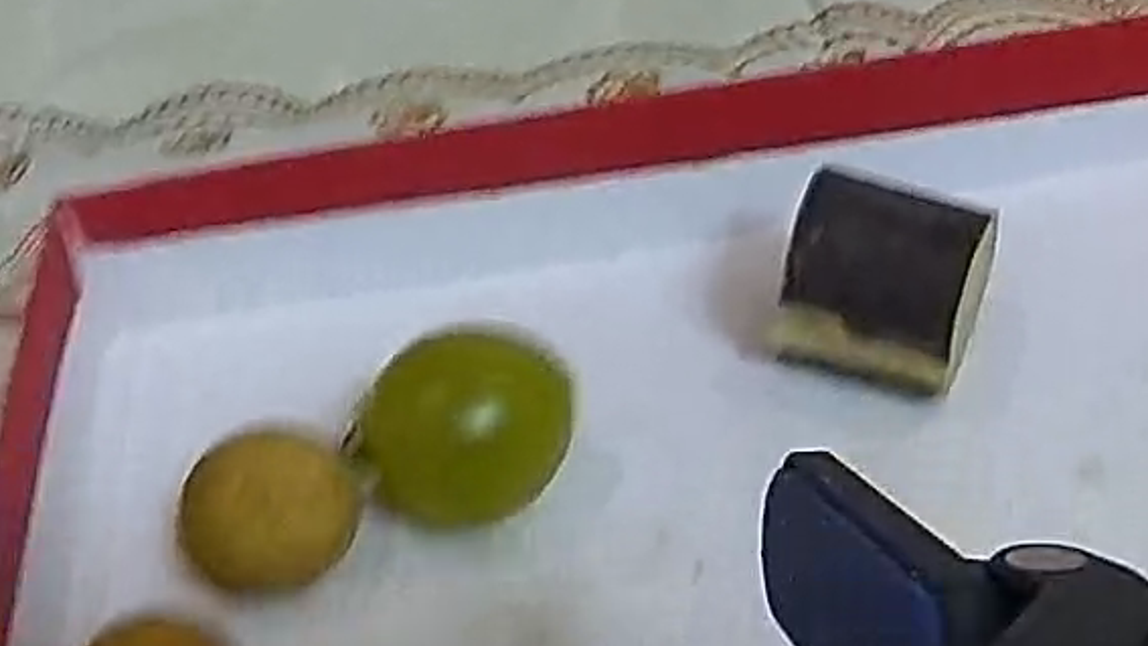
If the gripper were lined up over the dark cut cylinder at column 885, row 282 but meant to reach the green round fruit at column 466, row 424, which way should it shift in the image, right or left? left
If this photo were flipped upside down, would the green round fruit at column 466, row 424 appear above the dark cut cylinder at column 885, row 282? yes
